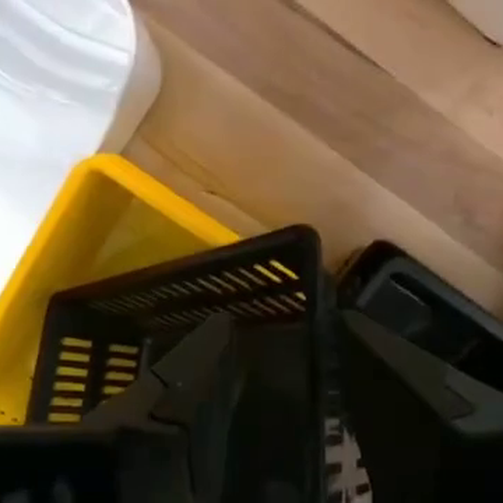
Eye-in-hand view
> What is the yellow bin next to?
a black slotted basket and a white object
> If the gripper were to line up with the yellow basket at (94,222), would it shift left or right?
left
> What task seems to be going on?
possibly handling or sorting baskets
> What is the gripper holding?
It isn't clear that it's holding anything, though its dark jaws are at or over the black basket.
> Estimate how far from the lens the yellow basket at (94,222) is.
21.0 cm
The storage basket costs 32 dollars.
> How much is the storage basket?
32 dollars
